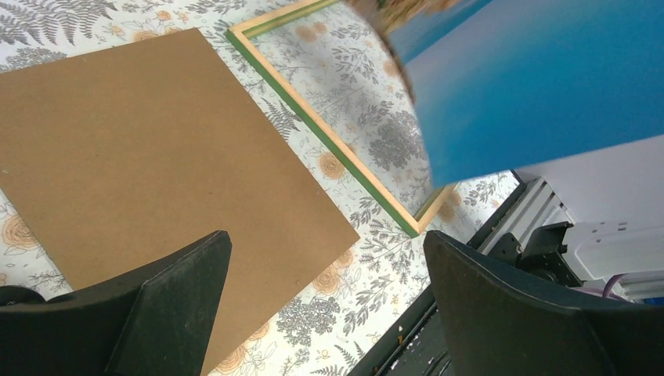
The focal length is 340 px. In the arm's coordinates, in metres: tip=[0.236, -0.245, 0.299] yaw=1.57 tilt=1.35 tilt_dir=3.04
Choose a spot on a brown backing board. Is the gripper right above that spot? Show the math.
Brown backing board: pixel (148, 160)
Spot straight below the gripper: (227, 308)
Error right in the image ~ -0.118 m
Error up in the image ~ 0.167 m
Image right, in the arm's axes = (cos(yaw), sin(yaw)) = (cos(1.57), sin(1.57)) = (0.001, 1.000)
Image up, in the arm's axes = (-sin(yaw), cos(yaw)) = (-1.000, 0.001)
Move = error right * image right + error up * image up = -0.118 * (0.001, 1.000) + 0.167 * (-1.000, 0.001) = (-0.167, -0.118) m
Goal = tip + move = (0.236, -0.245) + (-0.167, -0.118) = (0.069, -0.363) m
Length of the move = sqrt((-0.167)**2 + (-0.118)**2) = 0.204 m
Lined up (within 0.02 m)? 0.204 >= 0.02, so no
